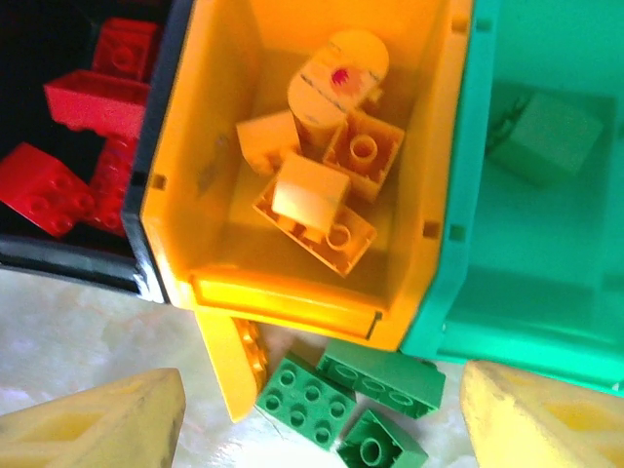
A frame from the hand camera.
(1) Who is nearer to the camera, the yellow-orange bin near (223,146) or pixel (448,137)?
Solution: pixel (448,137)
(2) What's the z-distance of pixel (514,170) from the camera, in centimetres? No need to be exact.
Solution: 22
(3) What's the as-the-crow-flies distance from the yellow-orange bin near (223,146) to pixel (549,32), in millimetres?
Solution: 173
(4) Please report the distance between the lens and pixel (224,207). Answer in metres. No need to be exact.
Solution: 0.22
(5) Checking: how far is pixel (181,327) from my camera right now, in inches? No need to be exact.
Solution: 9
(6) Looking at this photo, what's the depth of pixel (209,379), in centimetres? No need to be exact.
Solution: 23
